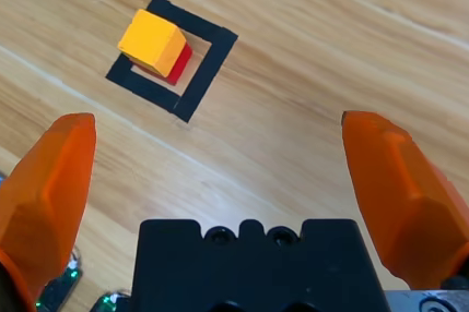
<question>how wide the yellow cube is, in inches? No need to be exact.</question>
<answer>2</answer>
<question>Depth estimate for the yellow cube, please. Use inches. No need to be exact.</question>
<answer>14</answer>
